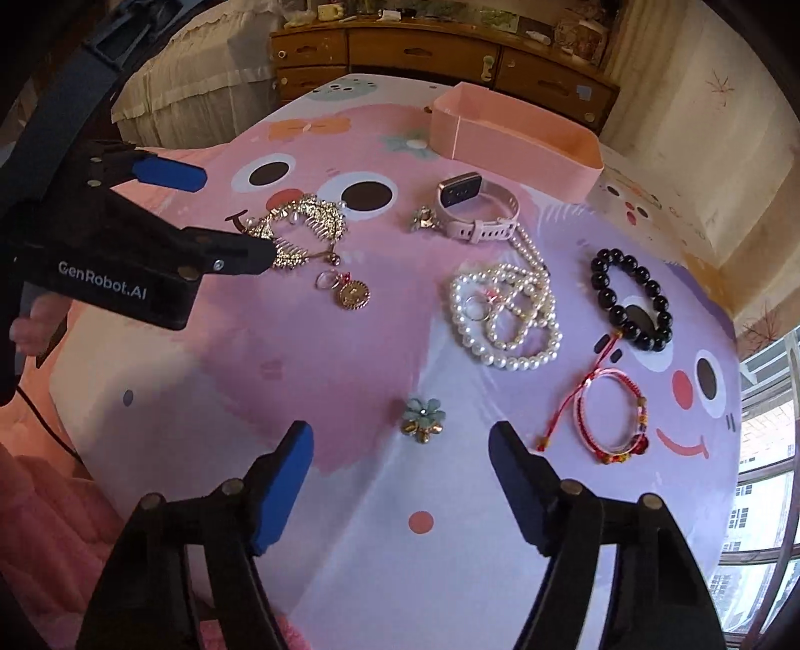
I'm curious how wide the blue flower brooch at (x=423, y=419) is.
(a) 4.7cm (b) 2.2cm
(b)
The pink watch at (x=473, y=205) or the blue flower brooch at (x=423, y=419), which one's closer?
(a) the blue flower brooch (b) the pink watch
(a)
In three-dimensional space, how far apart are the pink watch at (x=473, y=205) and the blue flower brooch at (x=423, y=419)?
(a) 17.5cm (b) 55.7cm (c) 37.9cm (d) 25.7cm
(a)
